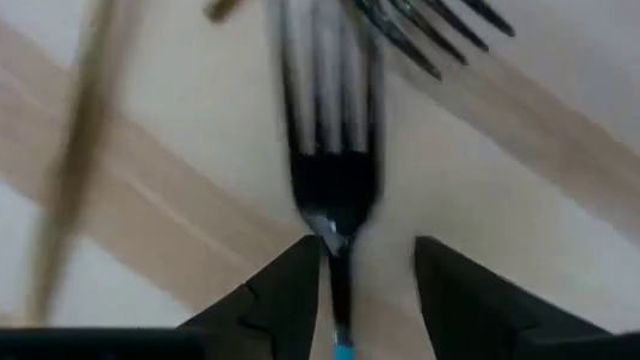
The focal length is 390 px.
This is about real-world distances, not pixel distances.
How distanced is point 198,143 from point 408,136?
0.197ft

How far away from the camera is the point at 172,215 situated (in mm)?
117

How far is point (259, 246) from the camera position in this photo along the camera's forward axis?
0.116 meters

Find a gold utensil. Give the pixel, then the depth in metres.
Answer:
[70, 173], 0.118 metres

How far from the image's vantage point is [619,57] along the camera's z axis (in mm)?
101

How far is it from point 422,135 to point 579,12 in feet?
0.170

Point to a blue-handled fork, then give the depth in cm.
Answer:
[334,197], 11.2 cm

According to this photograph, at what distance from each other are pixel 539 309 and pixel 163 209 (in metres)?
0.100

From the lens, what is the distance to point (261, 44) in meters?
0.108

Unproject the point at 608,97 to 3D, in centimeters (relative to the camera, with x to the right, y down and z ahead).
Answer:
(7.8, -2.3, 10.2)

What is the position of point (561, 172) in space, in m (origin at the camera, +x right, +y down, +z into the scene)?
(0.068, -0.002, 0.106)

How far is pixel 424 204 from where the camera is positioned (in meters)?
0.110

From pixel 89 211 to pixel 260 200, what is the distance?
0.053 meters

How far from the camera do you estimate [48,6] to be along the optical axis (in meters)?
0.112

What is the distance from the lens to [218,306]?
6.7 centimetres

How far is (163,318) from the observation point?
121 millimetres
